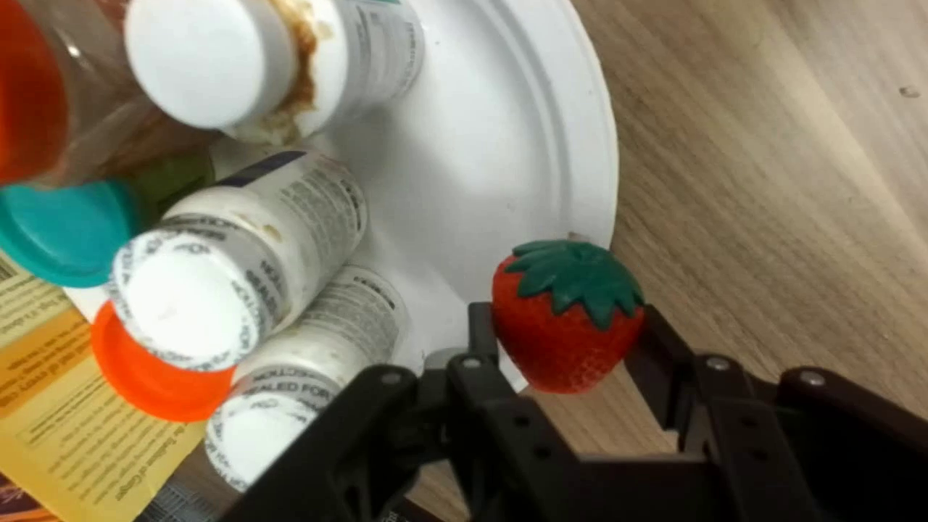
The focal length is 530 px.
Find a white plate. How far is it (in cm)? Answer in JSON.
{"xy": [481, 160], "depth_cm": 19.1}
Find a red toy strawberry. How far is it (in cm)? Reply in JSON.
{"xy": [568, 299], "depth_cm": 14.8}
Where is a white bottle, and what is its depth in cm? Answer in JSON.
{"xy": [220, 276], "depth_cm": 12.7}
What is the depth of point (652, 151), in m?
0.184
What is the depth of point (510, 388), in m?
0.115
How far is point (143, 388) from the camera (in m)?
0.178
